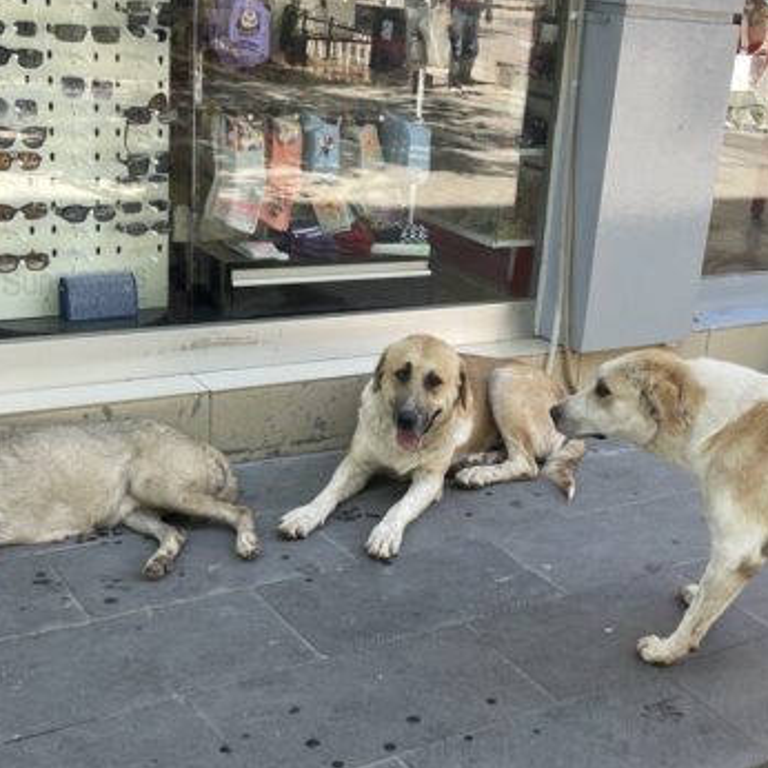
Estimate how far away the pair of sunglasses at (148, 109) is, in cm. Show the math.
Endpoints: (122, 113), (169, 108)
Real size ≈ 21.9 cm
Apparent size = √((169 − 122)² + (113 − 108)²) = 47 px
Focal length ≈ 1220 px
Depth = focal length × real size / apparent size = 1220 × 21.9 / 47 = 568.5 cm
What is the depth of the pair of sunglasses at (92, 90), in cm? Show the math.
Endpoints: (60, 86), (115, 91)
Real size ≈ 24.8 cm
Apparent size = √((115 − 60)² + (91 − 86)²) = 55 px
Depth = focal length × real size / apparent size = 1220 × 24.8 / 55 = 550.1 cm
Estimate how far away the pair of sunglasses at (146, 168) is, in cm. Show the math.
Endpoints: (122, 164), (169, 161)
Real size ≈ 22.1 cm
Apparent size = √((169 − 122)² + (164 − 161)²) = 47 px
Depth = focal length × real size / apparent size = 1220 × 22.1 / 47 = 573.7 cm
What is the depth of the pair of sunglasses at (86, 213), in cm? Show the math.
Endpoints: (56, 213), (116, 213)
Real size ≈ 27.9 cm
Apparent size = 116 − 56 = 60 px
Depth = focal length × real size / apparent size = 1220 × 27.9 / 60 = 567.3 cm
